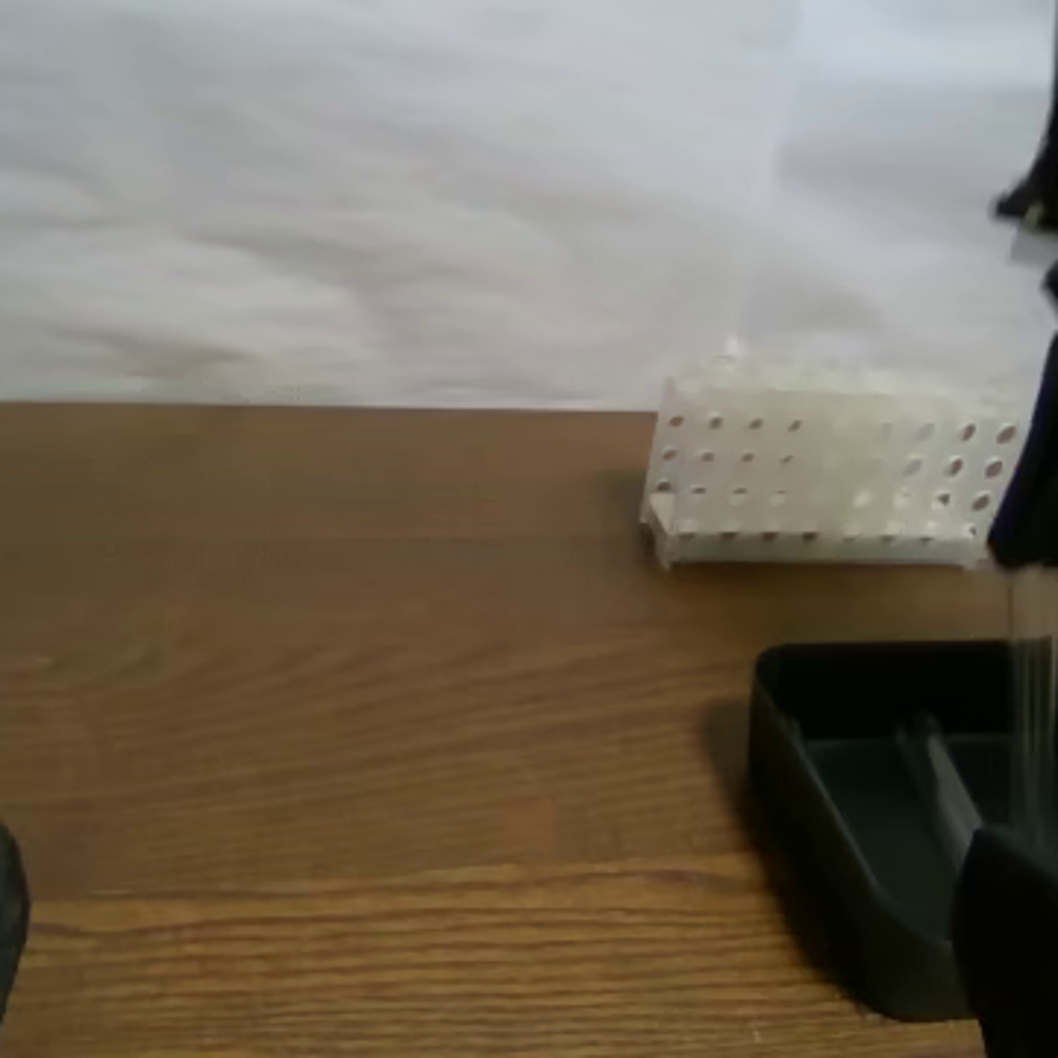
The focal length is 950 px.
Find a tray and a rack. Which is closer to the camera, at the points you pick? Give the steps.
Tray: at (827, 824), depth ≈ 29.7 cm
Rack: at (827, 471), depth ≈ 48.6 cm
Comparison: 29.7 < 48.6
Closer: tray
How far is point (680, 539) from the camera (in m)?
0.491
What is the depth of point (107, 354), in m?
0.598
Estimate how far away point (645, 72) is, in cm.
55.3
